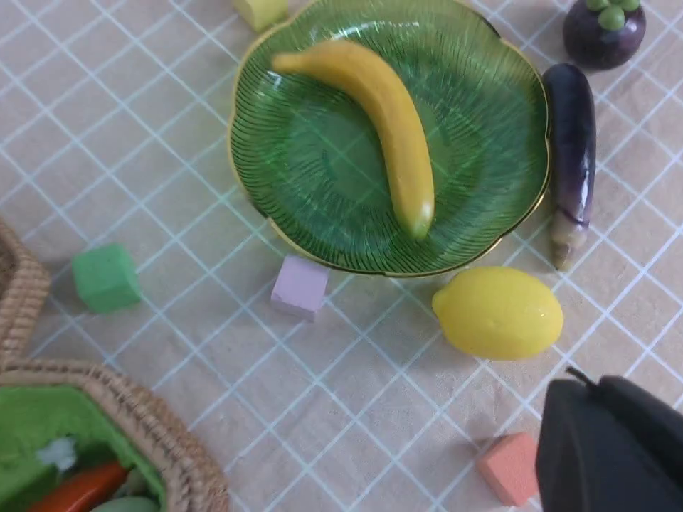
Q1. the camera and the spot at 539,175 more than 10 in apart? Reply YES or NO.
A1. YES

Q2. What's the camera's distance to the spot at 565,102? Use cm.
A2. 50.7 cm

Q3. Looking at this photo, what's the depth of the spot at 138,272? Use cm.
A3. 50.7 cm

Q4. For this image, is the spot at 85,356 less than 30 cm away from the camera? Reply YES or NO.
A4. NO

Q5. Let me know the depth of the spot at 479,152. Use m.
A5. 0.529 m

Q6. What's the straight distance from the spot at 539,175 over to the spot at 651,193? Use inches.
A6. 4.7 in

